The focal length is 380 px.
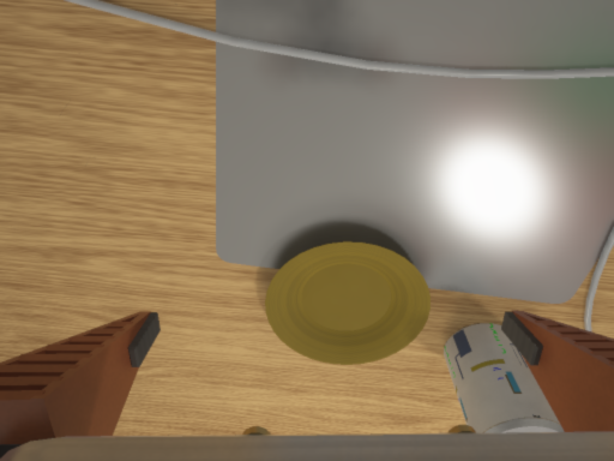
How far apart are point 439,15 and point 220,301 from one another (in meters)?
0.31

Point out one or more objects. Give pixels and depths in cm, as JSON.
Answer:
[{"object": "plate", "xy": [348, 303], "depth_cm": 37.8}, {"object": "can", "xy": [495, 383], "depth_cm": 32.9}]

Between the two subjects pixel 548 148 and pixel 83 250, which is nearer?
pixel 548 148

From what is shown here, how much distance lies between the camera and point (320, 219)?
1.095ft

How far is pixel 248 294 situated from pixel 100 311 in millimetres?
164

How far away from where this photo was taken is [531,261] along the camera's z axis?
13.68 inches

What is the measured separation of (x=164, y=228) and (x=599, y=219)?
14.81 inches

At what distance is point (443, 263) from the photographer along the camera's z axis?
35.3cm

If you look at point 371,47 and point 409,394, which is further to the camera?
point 409,394

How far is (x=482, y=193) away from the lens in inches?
12.38

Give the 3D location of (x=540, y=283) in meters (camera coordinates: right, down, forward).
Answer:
(0.220, 0.050, 0.361)

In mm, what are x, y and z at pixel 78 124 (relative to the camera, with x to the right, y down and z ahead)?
(-179, -83, 298)

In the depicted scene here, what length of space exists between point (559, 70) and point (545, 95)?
0.059 ft

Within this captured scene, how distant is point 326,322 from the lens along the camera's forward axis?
394 millimetres

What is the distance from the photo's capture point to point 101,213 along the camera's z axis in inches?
13.41

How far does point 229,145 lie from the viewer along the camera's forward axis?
0.991 feet

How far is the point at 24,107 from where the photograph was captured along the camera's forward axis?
293mm

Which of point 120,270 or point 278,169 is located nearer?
point 278,169
